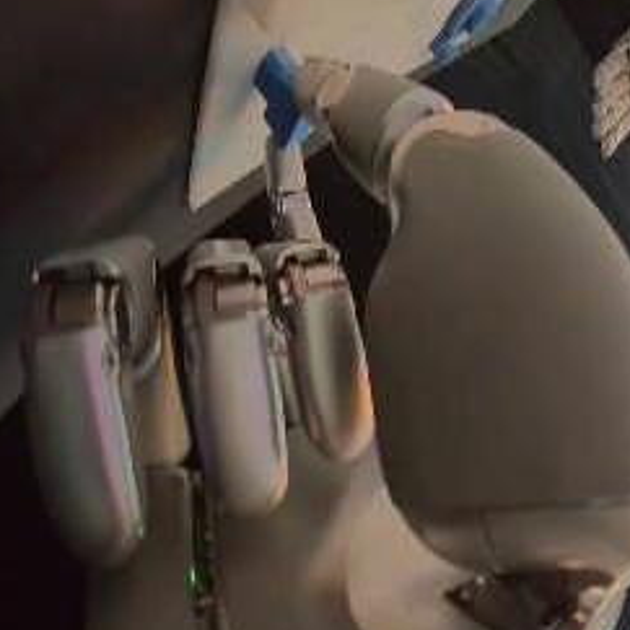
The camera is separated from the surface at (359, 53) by 163 millimetres.
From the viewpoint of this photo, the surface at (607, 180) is 1207 millimetres away.
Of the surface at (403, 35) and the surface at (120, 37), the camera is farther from the surface at (403, 35).
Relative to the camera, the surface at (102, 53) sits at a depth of 70 millimetres.
